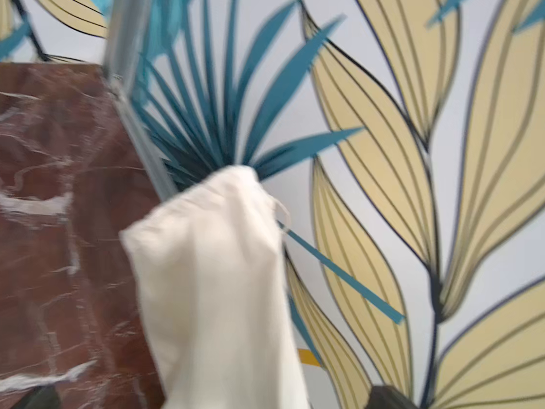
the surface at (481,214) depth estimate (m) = 0.22
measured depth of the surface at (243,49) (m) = 0.32
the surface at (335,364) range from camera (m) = 0.33
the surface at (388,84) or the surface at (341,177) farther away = surface at (341,177)
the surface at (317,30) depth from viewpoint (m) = 0.26
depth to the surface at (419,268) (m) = 0.25
